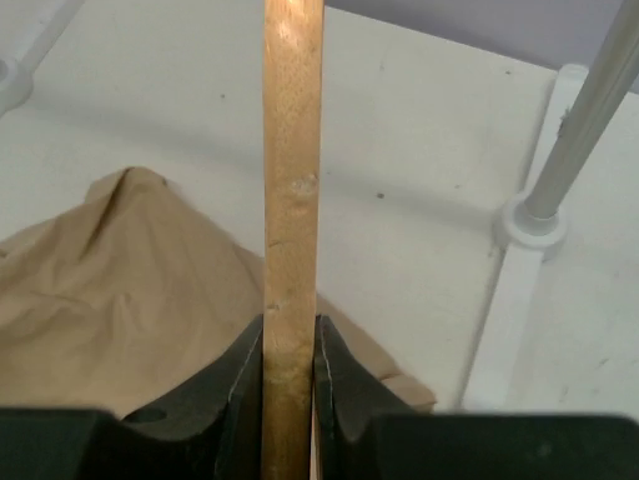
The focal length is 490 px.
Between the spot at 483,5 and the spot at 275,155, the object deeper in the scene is the spot at 483,5.
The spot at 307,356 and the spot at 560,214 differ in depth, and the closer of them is the spot at 307,356.
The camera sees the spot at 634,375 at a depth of 38.0 cm.
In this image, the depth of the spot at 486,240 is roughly 44.1 cm.
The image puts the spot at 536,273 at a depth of 40.1 cm.
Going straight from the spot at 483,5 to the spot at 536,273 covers 29.5 cm.
